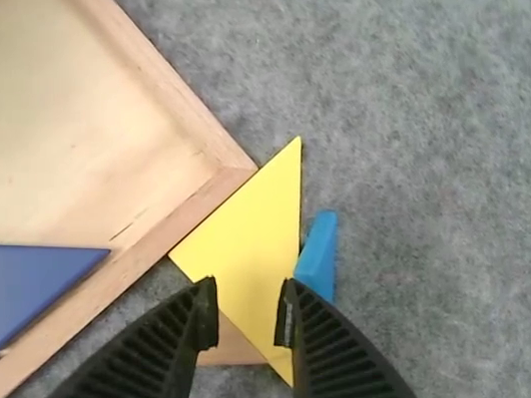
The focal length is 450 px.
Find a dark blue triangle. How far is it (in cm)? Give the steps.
Pixel: (6, 282)
Endpoints: (13, 342), (17, 245)
Size in the image = √((17 - 13)² + (342 - 245)²) = 97 px
Actual size ≈ 3.1 cm
Distance from the camera = focal length × actual size / size in the image = 450 × 3.1 / 97 = 14.4 cm
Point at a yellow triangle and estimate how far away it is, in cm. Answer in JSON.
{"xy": [250, 232], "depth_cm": 17.0}
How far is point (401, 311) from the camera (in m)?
0.190
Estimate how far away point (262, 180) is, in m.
0.173
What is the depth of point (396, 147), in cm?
19.9
